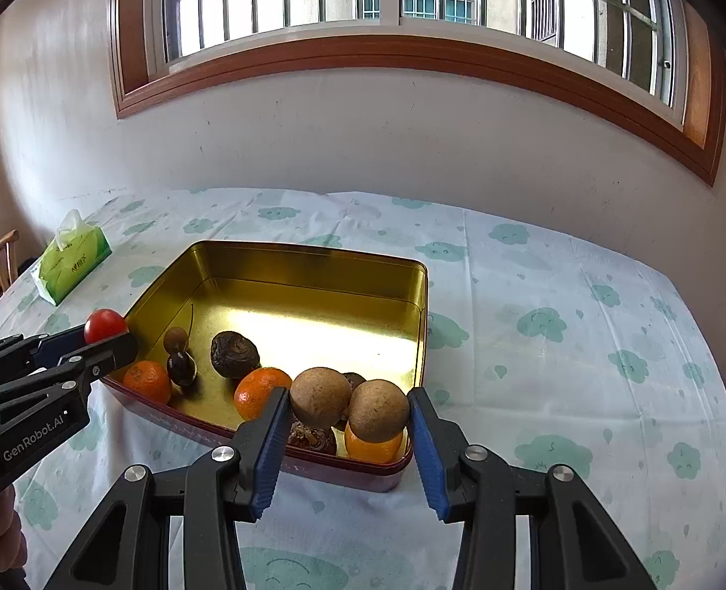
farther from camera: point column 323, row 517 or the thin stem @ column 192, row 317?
The thin stem @ column 192, row 317
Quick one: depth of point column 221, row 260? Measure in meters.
0.301 meters
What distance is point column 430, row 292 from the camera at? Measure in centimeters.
30.6 centimeters
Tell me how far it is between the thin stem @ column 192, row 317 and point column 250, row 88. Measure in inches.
20.7 inches
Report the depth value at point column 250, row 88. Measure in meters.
0.512 meters
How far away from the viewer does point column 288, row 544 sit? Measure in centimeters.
13.0 centimeters
